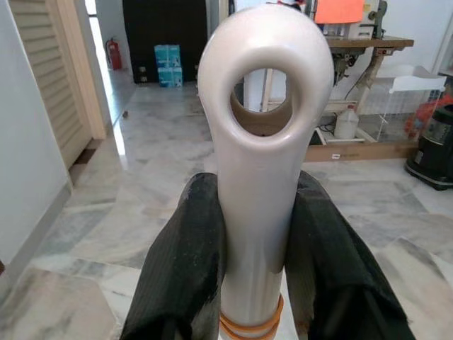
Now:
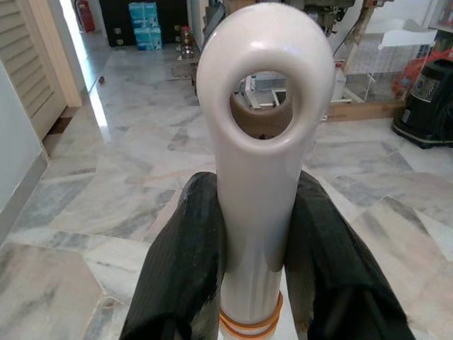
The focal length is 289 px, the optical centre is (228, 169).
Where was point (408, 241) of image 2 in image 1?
[423, 285]
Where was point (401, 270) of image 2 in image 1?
[417, 316]
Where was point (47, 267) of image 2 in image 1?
[65, 294]
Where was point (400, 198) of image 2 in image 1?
[415, 240]
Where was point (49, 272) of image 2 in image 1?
[66, 299]
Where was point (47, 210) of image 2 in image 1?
[68, 238]
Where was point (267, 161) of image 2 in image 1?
moved
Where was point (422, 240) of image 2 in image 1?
[439, 285]
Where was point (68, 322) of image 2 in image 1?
out of view
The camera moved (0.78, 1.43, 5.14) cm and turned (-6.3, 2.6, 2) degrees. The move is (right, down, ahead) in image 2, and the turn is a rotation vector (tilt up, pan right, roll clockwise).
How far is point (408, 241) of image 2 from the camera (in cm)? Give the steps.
Match in image 1: (423, 285)
Lens distortion: small
Without the rotation = (423, 285) rotated by (6.3, -2.6, -2) degrees = (401, 241)
Parallax in x = 401 - 408 = -7 px, too small to triangulate
Estimated depth ≈ 104.2 cm
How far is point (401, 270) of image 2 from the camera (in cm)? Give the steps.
Match in image 1: (417, 316)
Lens distortion: small
Without the rotation = (417, 316) rotated by (6.3, -2.6, -2) degrees = (395, 269)
Parallax in x = 395 - 401 = -6 px, too small to triangulate
Estimated depth ≈ 94.5 cm
